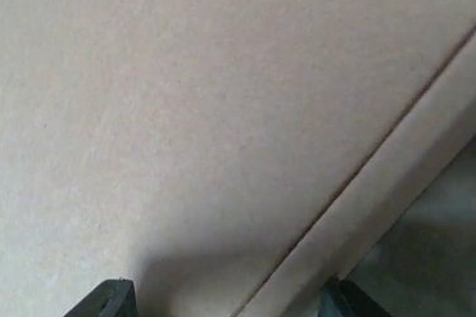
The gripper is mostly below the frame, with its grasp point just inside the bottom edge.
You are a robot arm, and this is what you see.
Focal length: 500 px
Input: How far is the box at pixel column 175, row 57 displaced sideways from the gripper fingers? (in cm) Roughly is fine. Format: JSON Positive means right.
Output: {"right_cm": -1}
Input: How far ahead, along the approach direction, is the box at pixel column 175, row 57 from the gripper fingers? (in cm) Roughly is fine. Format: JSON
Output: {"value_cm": 2}
